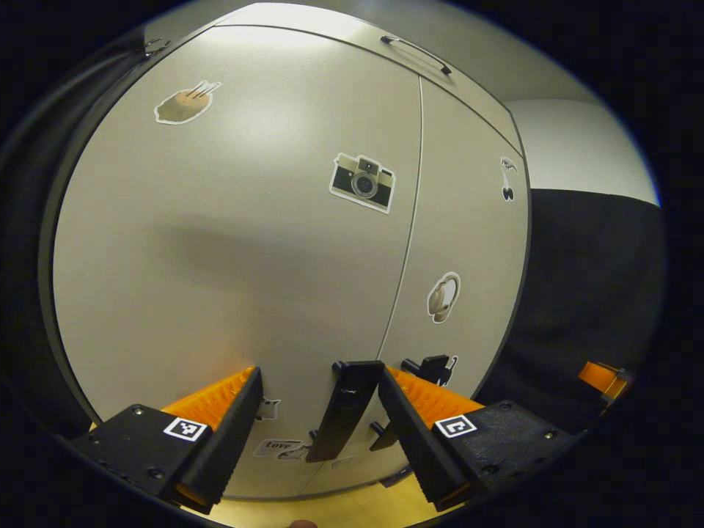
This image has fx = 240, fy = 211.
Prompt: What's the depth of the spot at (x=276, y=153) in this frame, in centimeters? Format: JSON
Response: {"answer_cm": 11.2}

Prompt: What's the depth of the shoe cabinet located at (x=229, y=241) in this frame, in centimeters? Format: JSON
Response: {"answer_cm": 10.7}

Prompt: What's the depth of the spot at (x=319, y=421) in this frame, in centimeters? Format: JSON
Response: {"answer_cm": 16.0}

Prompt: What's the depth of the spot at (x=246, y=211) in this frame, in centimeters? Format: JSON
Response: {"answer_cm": 10.9}

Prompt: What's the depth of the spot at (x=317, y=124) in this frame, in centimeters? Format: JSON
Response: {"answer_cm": 12.1}

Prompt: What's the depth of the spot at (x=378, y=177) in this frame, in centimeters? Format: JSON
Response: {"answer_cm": 14.9}

